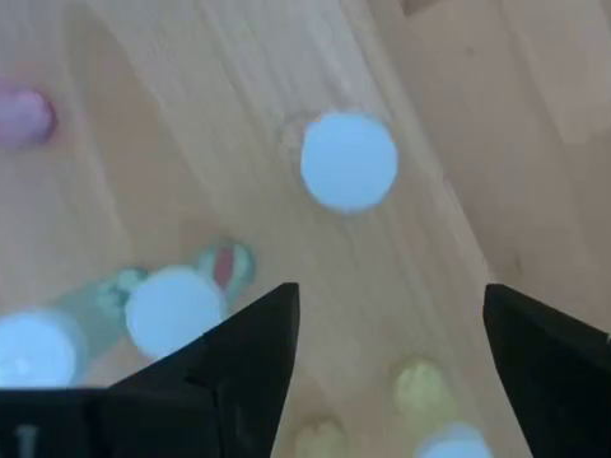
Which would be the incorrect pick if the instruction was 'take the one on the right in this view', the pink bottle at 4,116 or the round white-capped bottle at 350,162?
the pink bottle

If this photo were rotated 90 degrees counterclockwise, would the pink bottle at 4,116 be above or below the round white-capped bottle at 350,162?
below

